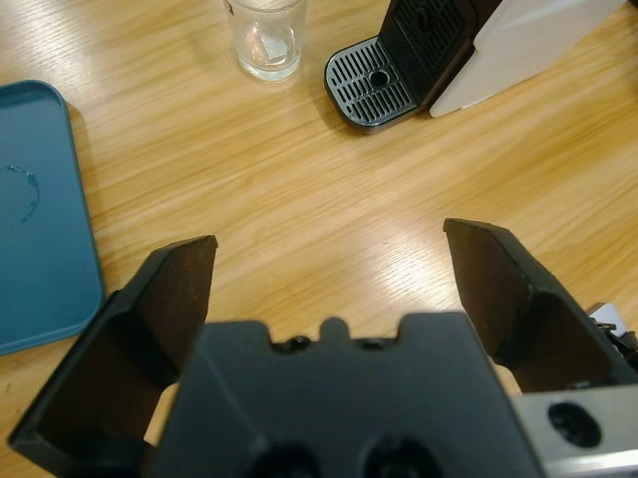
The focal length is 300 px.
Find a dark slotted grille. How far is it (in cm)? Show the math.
Location: (369, 104)
Endpoints: (345, 50), (386, 120)
Span in the image = √((386 - 345)² + (120 - 50)²) = 81 px
Physical span ≈ 8.1 cm
Depth = focal length · physical span / span in the image = 300 · 8.1 / 81 = 30.0 cm
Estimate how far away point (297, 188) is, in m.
0.298
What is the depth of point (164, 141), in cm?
28.4
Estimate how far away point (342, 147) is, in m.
0.309
